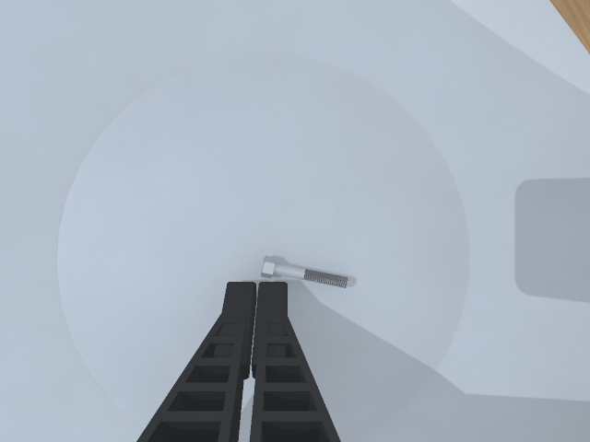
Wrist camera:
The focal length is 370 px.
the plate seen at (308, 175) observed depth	13 centimeters
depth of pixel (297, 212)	13 centimeters
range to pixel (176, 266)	12 centimeters
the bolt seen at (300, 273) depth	12 centimeters
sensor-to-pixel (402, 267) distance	13 centimeters
